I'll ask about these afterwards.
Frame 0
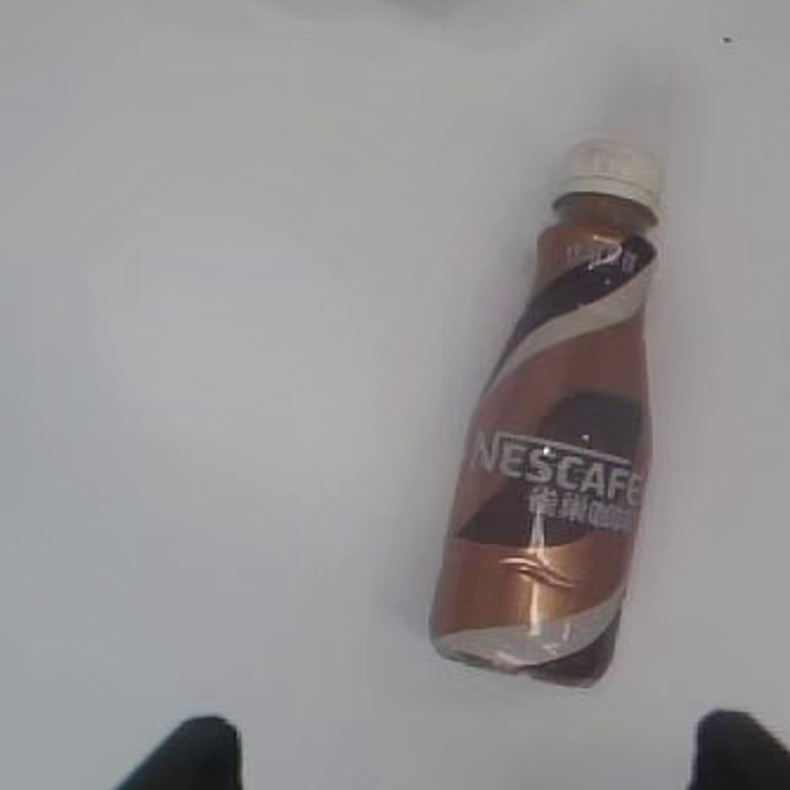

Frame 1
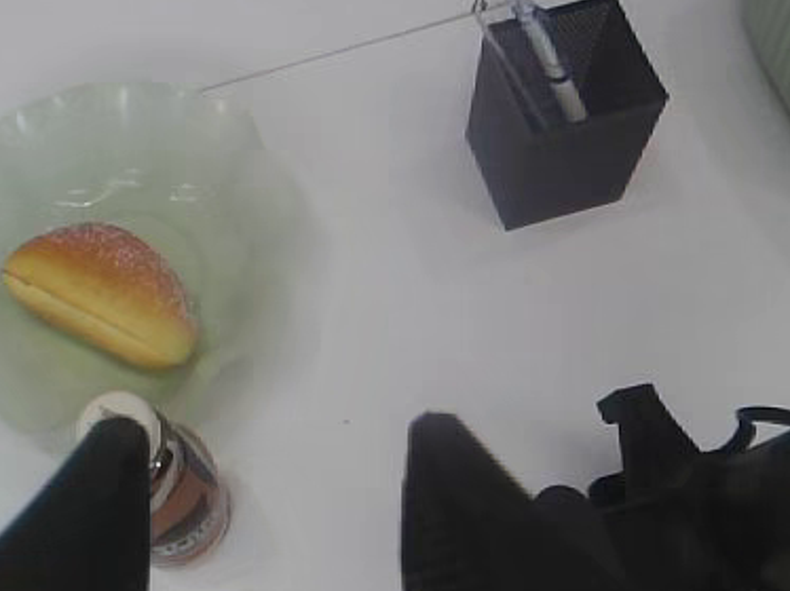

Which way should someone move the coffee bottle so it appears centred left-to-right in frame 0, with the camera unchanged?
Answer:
left
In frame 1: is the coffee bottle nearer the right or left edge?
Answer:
left
